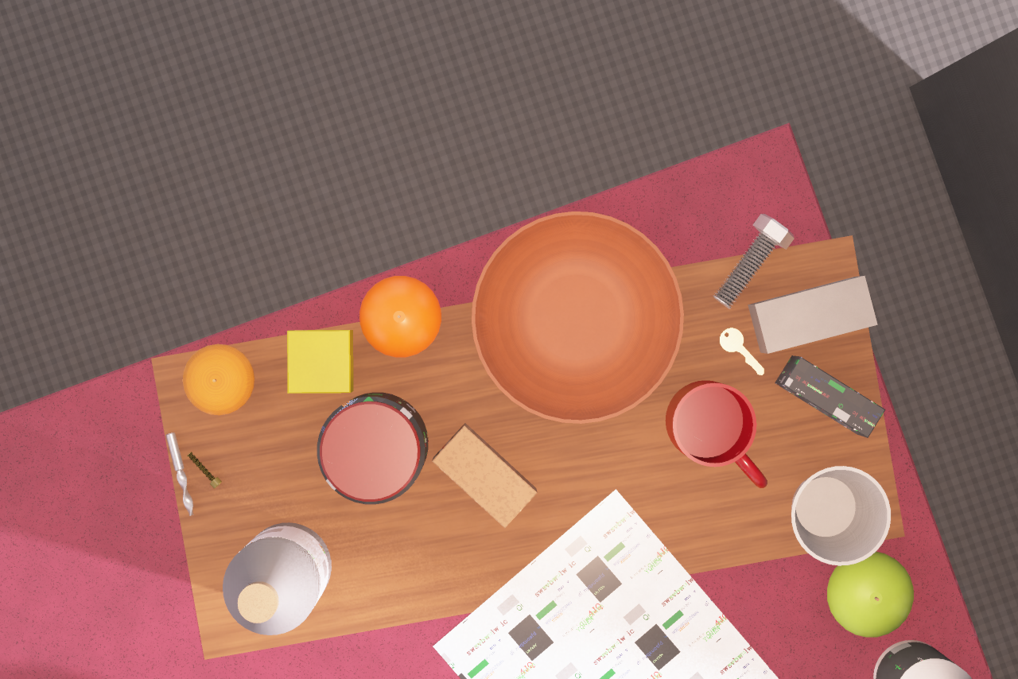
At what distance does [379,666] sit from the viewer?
2.325m

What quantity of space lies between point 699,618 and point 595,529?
12.0cm

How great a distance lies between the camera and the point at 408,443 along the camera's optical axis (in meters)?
2.173

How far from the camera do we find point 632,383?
2.302m

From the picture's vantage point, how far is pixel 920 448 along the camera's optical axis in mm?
2969

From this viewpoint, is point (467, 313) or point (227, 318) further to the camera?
point (227, 318)

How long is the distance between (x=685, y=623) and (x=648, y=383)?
0.706 feet

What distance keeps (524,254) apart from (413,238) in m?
0.672

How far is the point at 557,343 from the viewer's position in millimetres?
2319

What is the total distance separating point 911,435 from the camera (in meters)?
2.969

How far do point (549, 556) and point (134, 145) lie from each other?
0.879m

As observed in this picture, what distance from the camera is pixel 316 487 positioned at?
91.44 inches

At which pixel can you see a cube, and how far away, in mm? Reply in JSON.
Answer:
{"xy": [320, 361], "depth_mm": 2268}

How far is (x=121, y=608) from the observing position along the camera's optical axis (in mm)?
2323

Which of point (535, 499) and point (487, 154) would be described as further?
point (487, 154)

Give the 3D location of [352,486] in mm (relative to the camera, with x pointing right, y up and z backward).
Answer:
(-127, -120, -2173)

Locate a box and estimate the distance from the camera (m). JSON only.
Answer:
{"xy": [484, 475], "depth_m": 2.259}

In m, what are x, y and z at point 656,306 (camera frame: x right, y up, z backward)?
(0.128, 0.029, -2.307)
